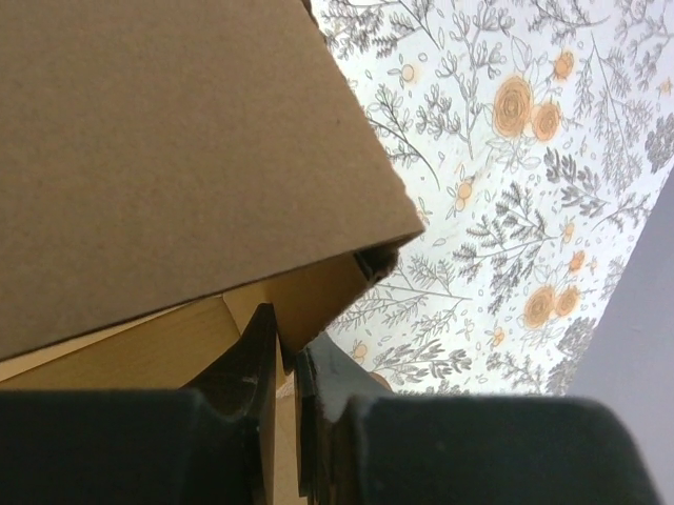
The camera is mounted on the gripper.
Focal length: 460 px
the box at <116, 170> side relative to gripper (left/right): Left.
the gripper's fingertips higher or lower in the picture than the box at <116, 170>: Lower.
